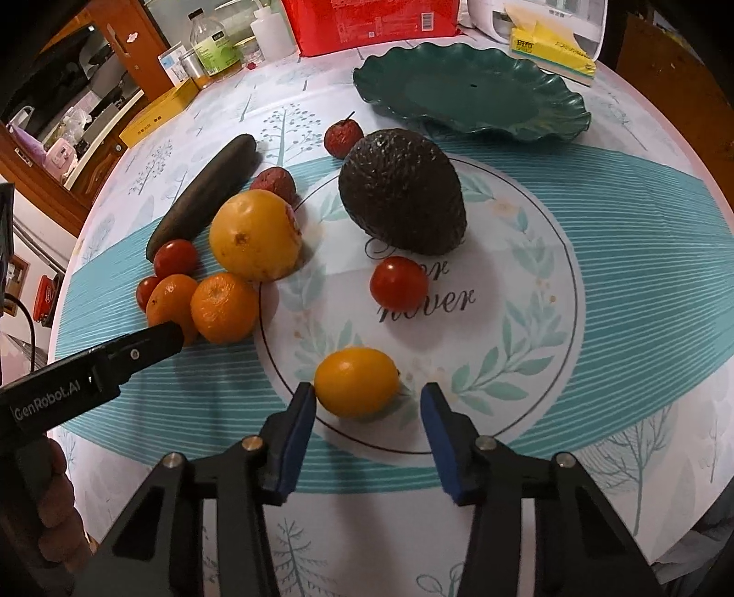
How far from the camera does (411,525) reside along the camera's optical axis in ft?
0.353

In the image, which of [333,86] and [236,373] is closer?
[236,373]

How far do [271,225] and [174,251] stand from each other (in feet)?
0.297

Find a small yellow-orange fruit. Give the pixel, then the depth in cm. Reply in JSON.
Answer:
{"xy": [357, 381], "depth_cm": 10.9}

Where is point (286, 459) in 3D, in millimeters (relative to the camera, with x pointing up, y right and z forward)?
(-41, -24, 71)

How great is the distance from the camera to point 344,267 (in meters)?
0.158

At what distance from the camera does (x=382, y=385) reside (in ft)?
0.366

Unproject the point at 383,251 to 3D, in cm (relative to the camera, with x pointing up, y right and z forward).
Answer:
(3.7, 0.9, 15.7)

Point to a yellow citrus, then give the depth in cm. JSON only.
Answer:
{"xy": [255, 234], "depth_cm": 12.7}

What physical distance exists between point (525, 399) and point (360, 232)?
13.1 centimetres

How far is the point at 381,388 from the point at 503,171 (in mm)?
170

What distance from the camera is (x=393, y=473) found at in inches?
4.65

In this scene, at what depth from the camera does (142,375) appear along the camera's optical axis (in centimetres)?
15.9

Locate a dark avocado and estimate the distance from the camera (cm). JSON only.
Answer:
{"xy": [401, 190], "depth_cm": 11.3}

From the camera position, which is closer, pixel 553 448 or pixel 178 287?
pixel 553 448

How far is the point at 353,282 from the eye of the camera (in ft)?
0.504

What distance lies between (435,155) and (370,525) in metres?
0.179

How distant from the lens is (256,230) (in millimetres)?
126

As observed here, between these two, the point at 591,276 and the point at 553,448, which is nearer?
the point at 553,448

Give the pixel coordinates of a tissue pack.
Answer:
(550, 50)

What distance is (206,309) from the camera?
127mm

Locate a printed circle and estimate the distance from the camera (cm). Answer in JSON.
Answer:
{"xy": [569, 285], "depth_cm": 13.2}

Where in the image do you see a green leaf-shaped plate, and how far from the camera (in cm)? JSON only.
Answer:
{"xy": [472, 92], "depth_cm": 19.6}
